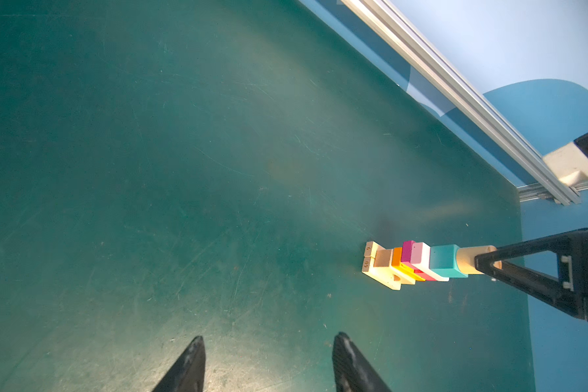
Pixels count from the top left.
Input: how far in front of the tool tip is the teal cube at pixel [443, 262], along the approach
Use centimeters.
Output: 15.5 cm in the pointing direction.
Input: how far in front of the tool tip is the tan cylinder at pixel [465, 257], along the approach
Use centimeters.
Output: 14.6 cm in the pointing direction.
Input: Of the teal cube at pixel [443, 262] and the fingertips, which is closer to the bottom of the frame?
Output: The fingertips are nearer the bottom of the frame than the teal cube at pixel [443, 262].
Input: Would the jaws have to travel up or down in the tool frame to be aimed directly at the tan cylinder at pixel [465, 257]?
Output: Shift down.
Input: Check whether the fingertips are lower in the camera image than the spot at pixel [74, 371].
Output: No.
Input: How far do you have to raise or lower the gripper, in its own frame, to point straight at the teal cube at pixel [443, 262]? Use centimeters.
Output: The gripper should go 8.0 cm down.
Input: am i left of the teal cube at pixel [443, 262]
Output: Yes
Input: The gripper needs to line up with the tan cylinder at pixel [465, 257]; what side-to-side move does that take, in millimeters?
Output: Maybe 230 mm to the right.
